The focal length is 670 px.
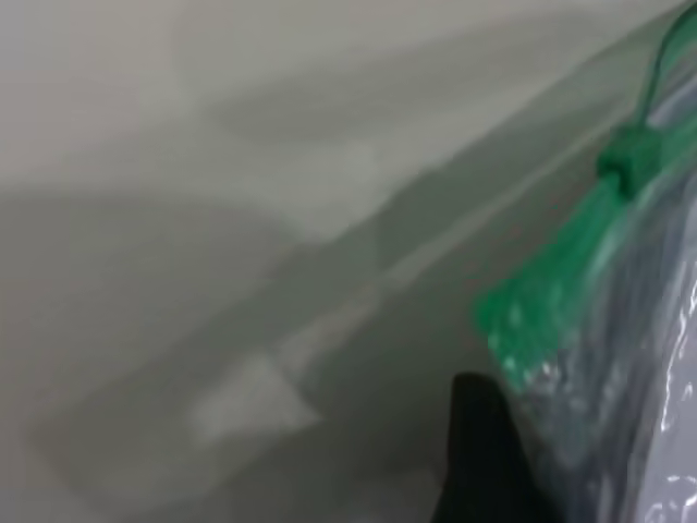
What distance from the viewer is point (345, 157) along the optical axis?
0.110m

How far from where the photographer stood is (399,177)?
0.115 metres

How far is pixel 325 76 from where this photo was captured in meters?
0.109

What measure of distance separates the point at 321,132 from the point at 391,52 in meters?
0.020

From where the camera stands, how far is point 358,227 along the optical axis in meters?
0.110

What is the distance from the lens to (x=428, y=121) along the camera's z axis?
118 millimetres

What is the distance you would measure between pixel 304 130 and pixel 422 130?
23 mm

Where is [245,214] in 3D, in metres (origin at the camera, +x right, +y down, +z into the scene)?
(-0.017, -0.009, 0.103)

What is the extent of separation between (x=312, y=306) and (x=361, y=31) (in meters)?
0.047

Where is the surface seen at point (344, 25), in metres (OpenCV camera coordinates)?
(-0.002, -0.040, 0.111)

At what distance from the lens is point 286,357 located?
0.105 metres

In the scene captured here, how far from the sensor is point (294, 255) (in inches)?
4.16

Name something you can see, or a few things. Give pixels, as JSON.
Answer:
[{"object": "green zipper", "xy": [626, 162]}]

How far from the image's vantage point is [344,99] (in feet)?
0.358

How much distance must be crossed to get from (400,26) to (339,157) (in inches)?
1.05
